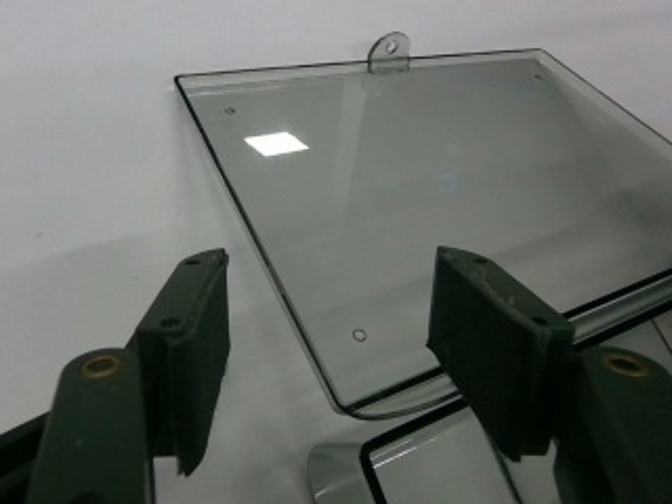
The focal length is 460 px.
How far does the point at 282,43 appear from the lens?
184mm

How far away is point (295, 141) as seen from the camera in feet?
0.550

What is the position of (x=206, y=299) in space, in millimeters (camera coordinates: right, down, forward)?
(-23, 8, 79)

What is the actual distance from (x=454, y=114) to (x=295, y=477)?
0.159 metres

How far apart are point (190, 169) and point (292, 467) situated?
97 millimetres

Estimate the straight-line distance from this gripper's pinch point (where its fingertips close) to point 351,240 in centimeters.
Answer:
4.8

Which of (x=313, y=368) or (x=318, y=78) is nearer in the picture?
(x=313, y=368)

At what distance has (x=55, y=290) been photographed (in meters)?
0.119

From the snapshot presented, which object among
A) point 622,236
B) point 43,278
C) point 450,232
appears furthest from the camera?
point 622,236

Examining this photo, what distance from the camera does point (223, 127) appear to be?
0.520ft

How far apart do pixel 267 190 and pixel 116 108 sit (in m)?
0.057

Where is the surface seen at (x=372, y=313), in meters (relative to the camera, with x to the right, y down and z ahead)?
(0.012, 0.020, 0.152)

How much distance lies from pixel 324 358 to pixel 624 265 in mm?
144

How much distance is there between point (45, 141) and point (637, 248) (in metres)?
0.238

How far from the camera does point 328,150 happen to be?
172 millimetres

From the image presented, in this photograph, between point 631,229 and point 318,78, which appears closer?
point 318,78

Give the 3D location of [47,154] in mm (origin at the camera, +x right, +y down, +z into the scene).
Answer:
(-89, -30, 131)

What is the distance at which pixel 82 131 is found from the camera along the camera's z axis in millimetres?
139

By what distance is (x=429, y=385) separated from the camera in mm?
148

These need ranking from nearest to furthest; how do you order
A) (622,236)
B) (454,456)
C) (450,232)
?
1. (454,456)
2. (450,232)
3. (622,236)

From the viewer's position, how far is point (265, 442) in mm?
125

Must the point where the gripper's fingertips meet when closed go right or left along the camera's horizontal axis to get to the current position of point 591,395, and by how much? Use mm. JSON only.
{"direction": "right", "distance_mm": 34}

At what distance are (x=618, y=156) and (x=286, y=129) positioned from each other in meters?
0.170

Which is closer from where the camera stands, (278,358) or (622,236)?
(278,358)

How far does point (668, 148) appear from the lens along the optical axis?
255 mm

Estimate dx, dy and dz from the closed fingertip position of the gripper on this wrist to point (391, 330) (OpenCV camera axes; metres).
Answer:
(0.019, 0.018, 0.038)

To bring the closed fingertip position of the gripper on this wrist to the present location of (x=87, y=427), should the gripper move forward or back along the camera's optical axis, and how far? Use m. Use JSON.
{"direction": "back", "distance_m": 0.064}
